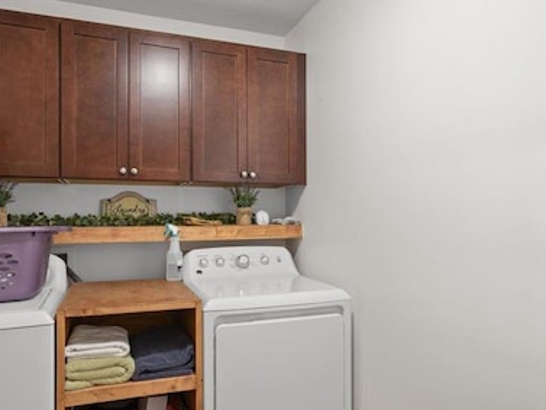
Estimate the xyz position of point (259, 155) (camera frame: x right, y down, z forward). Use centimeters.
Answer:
(-8, -28, 235)

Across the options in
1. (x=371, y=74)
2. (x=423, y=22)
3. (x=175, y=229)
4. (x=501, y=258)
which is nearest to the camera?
(x=501, y=258)

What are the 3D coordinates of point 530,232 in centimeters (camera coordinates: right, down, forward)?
(73, 8, 116)

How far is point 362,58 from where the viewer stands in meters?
1.92

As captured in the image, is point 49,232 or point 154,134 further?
point 154,134

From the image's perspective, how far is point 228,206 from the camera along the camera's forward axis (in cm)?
259

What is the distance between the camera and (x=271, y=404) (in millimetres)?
1707

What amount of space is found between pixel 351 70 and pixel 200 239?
1.21 metres

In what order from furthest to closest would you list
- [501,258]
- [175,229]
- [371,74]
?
[175,229], [371,74], [501,258]

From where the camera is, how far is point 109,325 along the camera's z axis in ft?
6.69

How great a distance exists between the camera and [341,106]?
2.09 metres

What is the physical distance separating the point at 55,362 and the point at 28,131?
110cm

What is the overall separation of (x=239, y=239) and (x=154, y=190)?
1.98ft

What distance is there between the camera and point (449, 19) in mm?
1450

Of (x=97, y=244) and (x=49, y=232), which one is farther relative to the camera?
(x=97, y=244)

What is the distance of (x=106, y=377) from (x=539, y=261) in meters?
1.53

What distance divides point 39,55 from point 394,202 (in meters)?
1.79

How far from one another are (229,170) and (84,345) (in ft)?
3.79

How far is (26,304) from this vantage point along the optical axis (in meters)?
1.46

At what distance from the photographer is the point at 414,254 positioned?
159cm

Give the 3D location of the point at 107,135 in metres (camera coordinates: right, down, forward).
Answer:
(-0.84, -0.35, 2.02)

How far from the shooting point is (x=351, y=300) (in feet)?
6.37

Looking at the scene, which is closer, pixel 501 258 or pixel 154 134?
pixel 501 258
